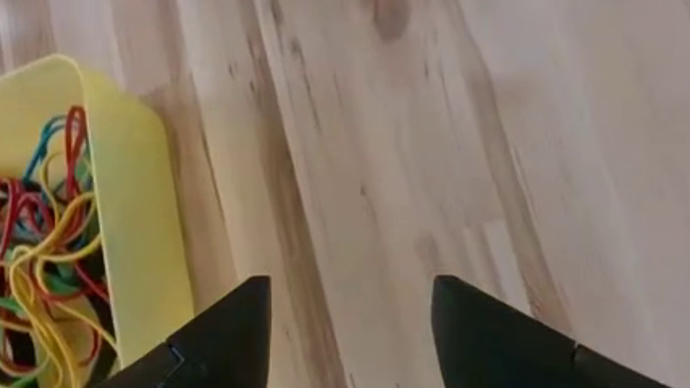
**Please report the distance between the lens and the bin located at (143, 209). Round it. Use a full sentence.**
Seen from the camera, the bin located at (143, 209) lies at a depth of 24 centimeters.

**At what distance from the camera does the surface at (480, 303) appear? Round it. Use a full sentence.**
The distance between the lens and the surface at (480, 303) is 9 centimeters.

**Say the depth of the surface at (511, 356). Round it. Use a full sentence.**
The surface at (511, 356) is at a depth of 7 centimeters.

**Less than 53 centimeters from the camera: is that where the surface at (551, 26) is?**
yes

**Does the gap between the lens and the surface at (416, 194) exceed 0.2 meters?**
yes

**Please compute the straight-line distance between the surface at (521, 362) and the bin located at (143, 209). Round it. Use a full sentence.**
A straight line from the surface at (521, 362) to the bin located at (143, 209) would be 21 centimeters long.

